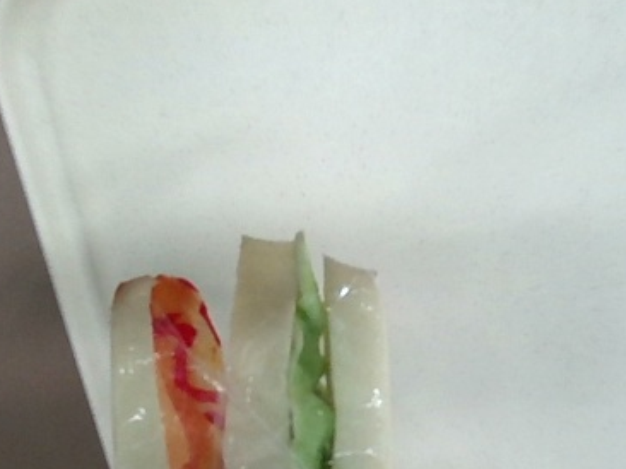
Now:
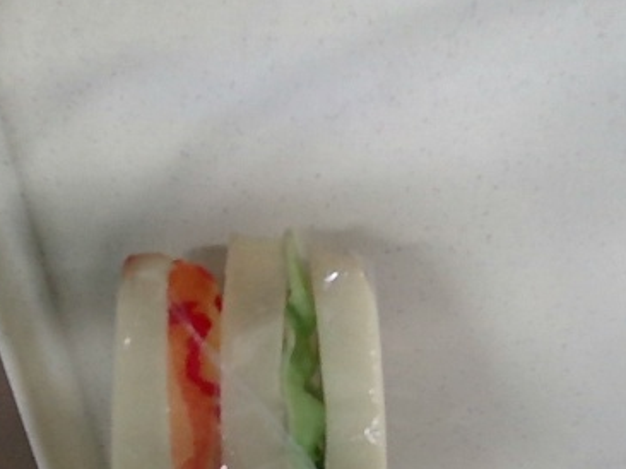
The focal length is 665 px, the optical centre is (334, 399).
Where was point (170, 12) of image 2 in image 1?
[153, 29]
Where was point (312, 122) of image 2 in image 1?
[245, 97]
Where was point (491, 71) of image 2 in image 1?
[357, 61]
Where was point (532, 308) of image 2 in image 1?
[398, 219]
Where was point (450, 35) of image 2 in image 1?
[330, 39]
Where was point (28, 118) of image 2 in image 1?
[64, 98]
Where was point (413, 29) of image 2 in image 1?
[306, 36]
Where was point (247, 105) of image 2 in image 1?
[204, 86]
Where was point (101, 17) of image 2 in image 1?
[111, 33]
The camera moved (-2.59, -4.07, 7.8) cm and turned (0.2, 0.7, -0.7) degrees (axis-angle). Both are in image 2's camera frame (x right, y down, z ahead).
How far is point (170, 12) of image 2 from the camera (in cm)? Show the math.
In image 1: (153, 29)
Lens distortion: small
Without the rotation = (153, 29) rotated by (-0.2, -0.7, 0.7) degrees = (149, 29)
Parallax in x = 149 - 170 = -21 px
Pixels from centre = 149 - 334 = -185 px
Depth = (focal length * move right - pixels from centre * move ahead) / parallax = (665 * (-2.59) - (-185) * 7.8) / (-21) = (-1722.35 - (-1443)) / (-21) = -279.35 / (-21) = 13.3 cm
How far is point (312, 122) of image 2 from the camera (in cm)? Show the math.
In image 1: (245, 97)
Lens distortion: small
Without the rotation = (245, 97) rotated by (-0.2, -0.7, 0.7) degrees = (241, 98)
Parallax in x = 241 - 312 = -71 px
Pixels from centre = 241 - 334 = -93 px
Depth = (focal length * move right - pixels from centre * move ahead) / parallax = (665 * (-2.59) - (-93) * 7.8) / (-71) = (-1722.35 - (-725.4)) / (-71) = -996.95 / (-71) = 14.0 cm
